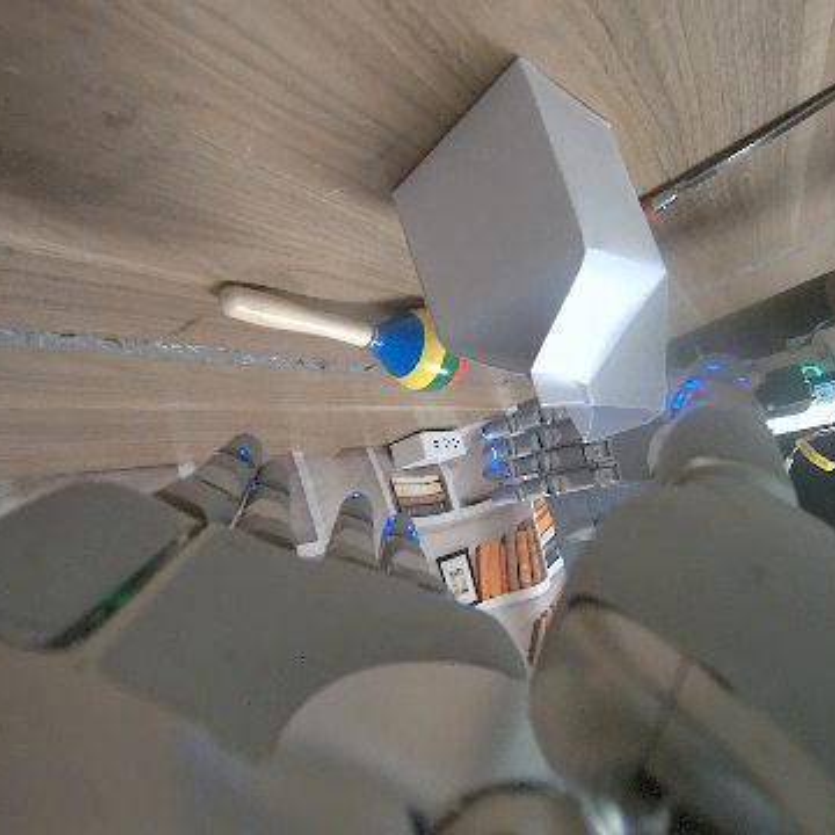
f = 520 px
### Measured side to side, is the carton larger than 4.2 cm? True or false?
True.

